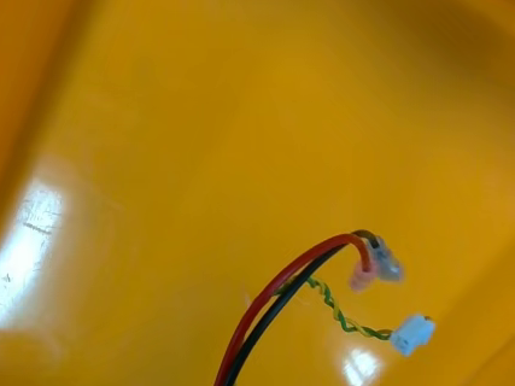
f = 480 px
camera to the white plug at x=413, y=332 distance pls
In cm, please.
24.9

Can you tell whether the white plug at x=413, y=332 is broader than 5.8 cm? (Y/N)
N

